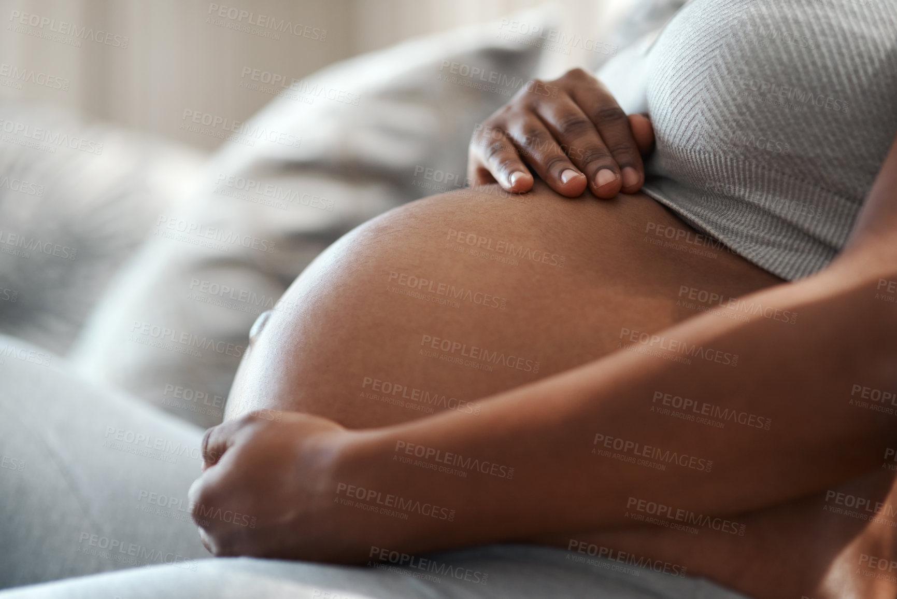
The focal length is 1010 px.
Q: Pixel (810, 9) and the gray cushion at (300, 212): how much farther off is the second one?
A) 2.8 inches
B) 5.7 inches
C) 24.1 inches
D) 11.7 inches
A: D
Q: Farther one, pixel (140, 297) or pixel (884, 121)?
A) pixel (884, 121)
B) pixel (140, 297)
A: B
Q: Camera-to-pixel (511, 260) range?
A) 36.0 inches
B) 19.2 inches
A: B
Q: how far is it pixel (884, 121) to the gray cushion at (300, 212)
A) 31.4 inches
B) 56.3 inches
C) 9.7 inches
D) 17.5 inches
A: D
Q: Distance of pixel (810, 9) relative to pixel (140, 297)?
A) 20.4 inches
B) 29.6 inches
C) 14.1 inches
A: A
